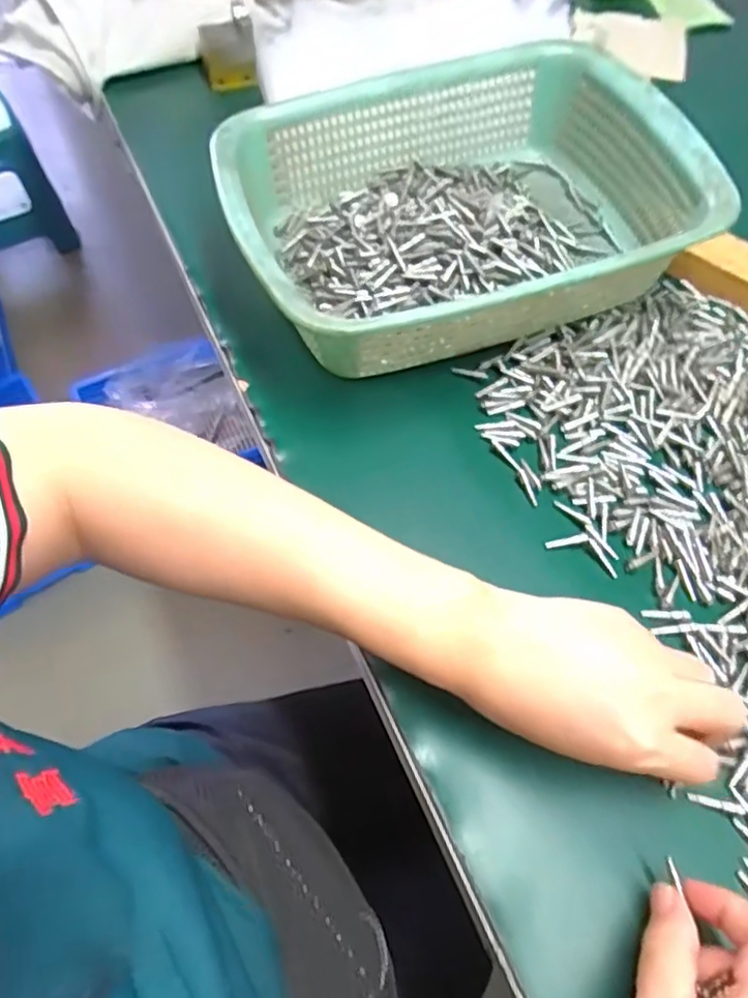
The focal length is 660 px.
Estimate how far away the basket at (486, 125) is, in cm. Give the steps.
Edges: (246, 261), (709, 144)
True span ≈ 33.0 cm
Apparent span = √((709 - 246)² + (261 - 144)²) = 478 px
Distance = focal length × true span / apparent span = 660 × 33.0 / 478 = 45.6 cm
